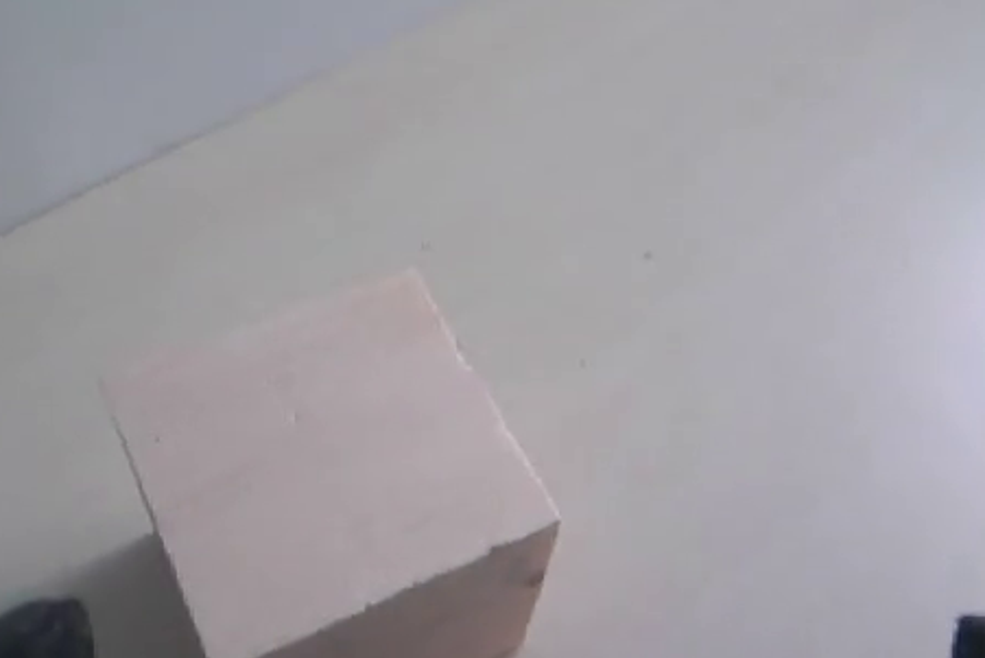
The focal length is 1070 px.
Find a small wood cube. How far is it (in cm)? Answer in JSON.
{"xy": [354, 519], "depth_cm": 22.9}
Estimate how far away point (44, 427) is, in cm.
31.9
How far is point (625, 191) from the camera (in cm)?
40.5
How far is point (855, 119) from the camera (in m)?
0.447
